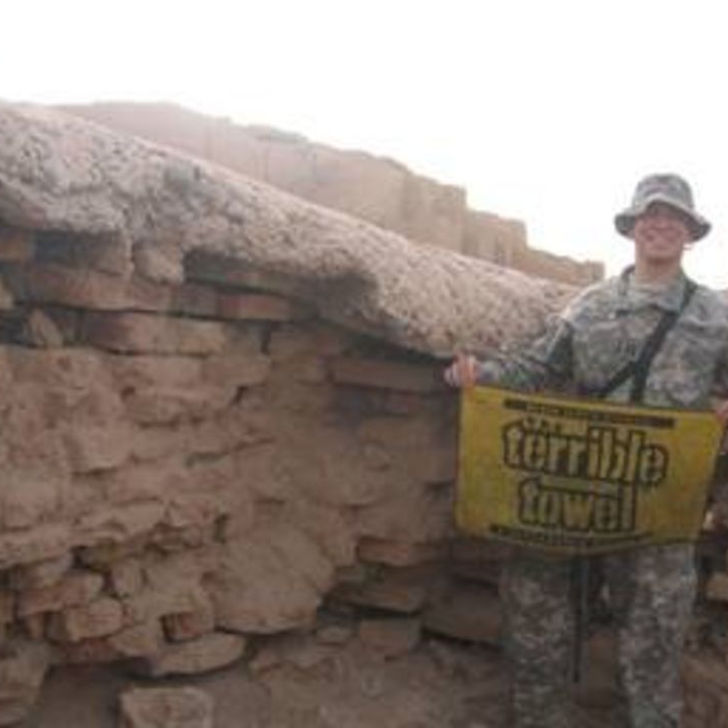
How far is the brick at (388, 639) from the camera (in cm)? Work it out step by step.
Endpoints: (356, 635), (421, 635)
True size ≈ 22.7 cm
Apparent size = 421 − 356 = 65 px
Focal length ≈ 1050 px
Depth = focal length × true size ÷ apparent size = 1050 × 22.7 ÷ 65 = 366.7 cm
